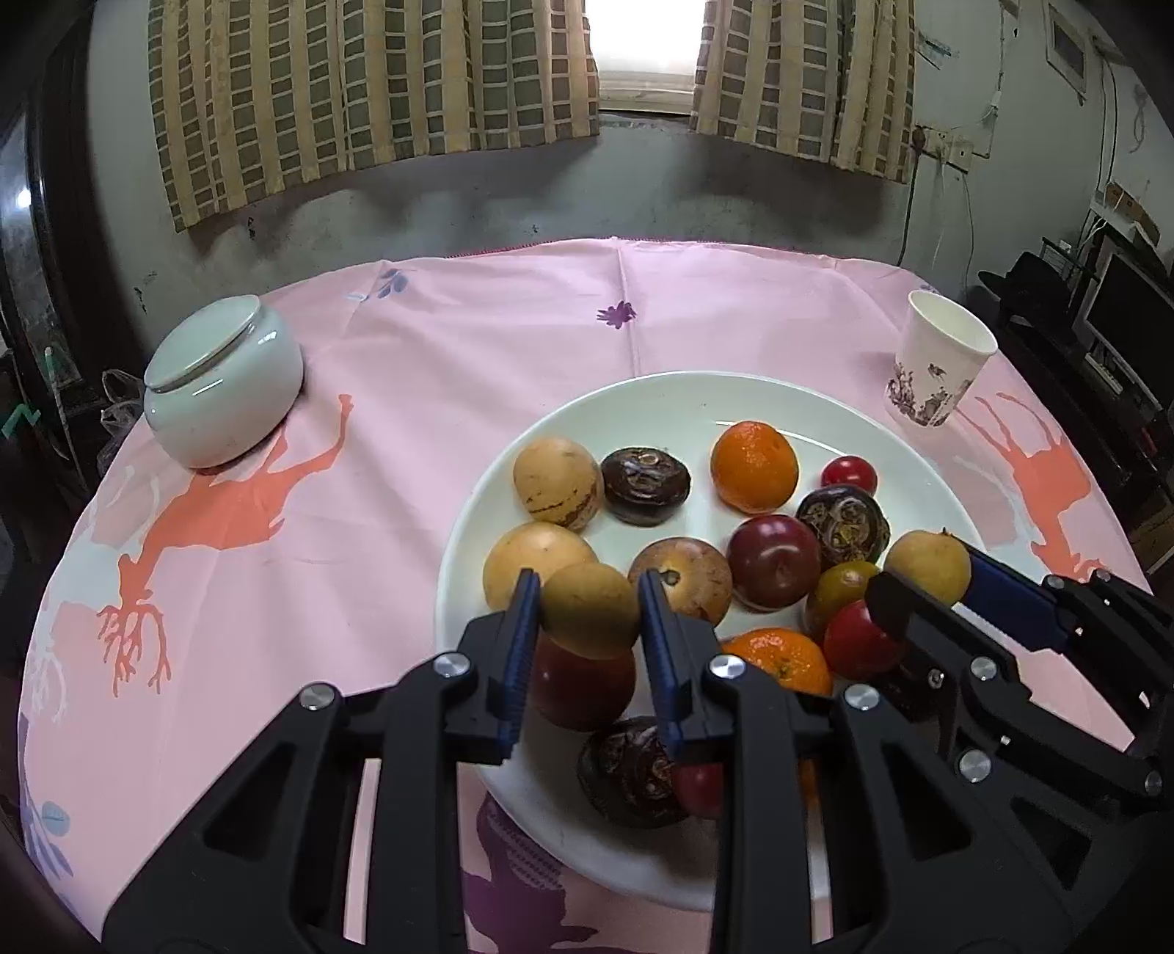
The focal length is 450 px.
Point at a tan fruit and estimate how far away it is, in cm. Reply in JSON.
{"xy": [589, 610], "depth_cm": 10.6}
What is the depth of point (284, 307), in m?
0.377
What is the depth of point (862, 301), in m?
0.360
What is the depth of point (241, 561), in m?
0.192
